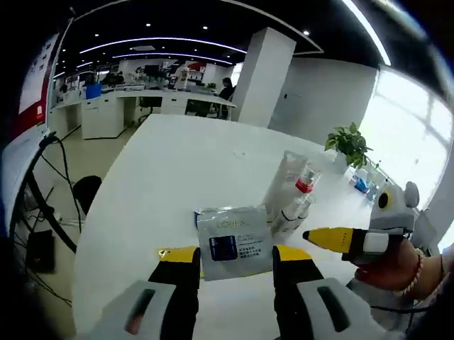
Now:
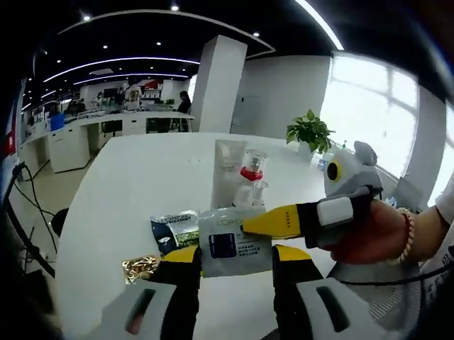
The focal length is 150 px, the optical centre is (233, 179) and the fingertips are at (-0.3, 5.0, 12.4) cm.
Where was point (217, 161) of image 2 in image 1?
[281, 170]
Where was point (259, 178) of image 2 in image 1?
[309, 191]
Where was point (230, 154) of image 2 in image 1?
[294, 165]
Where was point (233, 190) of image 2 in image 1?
[286, 199]
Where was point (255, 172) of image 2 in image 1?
[307, 185]
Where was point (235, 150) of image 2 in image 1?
[298, 163]
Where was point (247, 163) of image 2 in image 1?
[303, 175]
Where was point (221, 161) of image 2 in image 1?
[285, 171]
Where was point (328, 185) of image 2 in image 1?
[376, 211]
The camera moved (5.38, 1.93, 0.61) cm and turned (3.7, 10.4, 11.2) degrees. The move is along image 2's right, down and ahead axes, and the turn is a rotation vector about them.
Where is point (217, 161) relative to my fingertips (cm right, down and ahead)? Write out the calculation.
Same point in image 1: (281, 170)
Lens distortion: small
Without the rotation = (281, 170) rotated by (-3.7, -10.4, -11.2) degrees = (251, 174)
Parallax in x = 251 - 217 = 34 px
Pixels from centre = 251 - 233 = 18 px
Depth = (focal length × move right - pixels from centre × move ahead) / parallax = (150 × 5.38 - 18 × 0.61) / 34 = (807 - 10.98) / 34 = 796.02 / 34 = 23.4 cm
Right of the camera = (x - centre x) × depth / focal length = (217 - 233) × 23.4 / 150 = -2.5 cm
Down from the camera = (y - centre y) × depth / focal length = (161 - 179) × 23.4 / 150 = -2.8 cm
From the fingertips = (right, down, depth) - fingertips = (-2.5, -2.8, 23.4) - (-0.3, 5.0, 12.4) = (-2.2, -7.8, 11.0) cm
Is that point where the fingertips would close? no
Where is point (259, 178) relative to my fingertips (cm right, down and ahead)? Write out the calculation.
Same point in image 1: (309, 191)
Lens distortion: too large to triangulate
Depth ≈ 27.9 cm
Right of the camera = (x - centre x) × depth / focal length = (259 - 233) × 27.9 / 150 = 4.8 cm
Down from the camera = (y - centre y) × depth / focal length = (178 - 179) × 27.9 / 150 = -0.2 cm
From the fingertips = (right, down, depth) - fingertips = (4.8, -0.2, 27.9) - (-0.3, 5.0, 12.4) = (5.1, -5.2, 15.5) cm
Is that point where the fingertips would close? no
